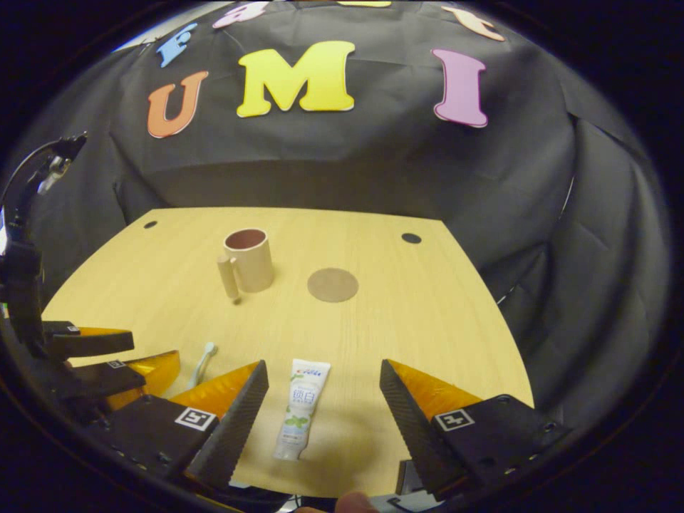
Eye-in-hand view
**What's the camera's distance to pixel column 229, row 143? No need to be exact.**
Around 0.55 m.

**depth of the toothbrush
No need to be exact. If something is missing from the image, reply "can't see it".**
Around 0.26 m.

**Point to the toothpaste, then give the depth in metres. If something is missing from the image, reply "can't see it".**
column 301, row 408, 0.19 m

